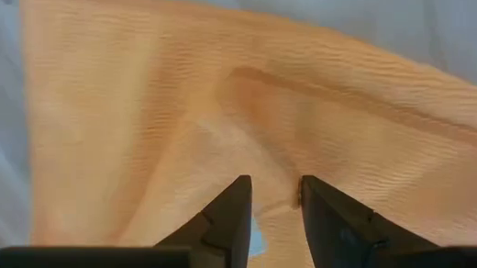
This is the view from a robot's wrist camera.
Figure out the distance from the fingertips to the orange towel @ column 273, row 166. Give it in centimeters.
1.7
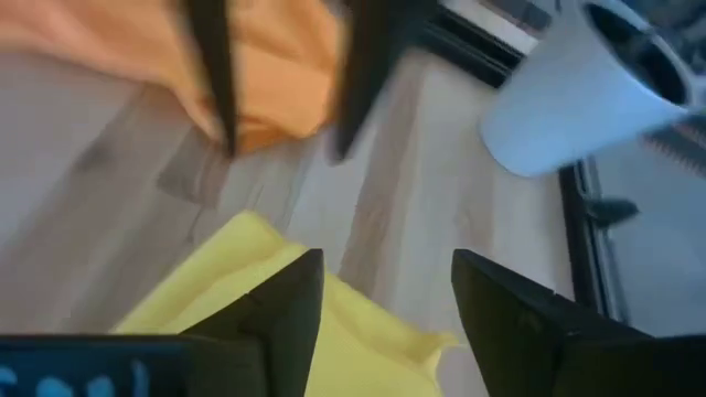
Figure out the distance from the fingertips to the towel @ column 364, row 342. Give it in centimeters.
12.8
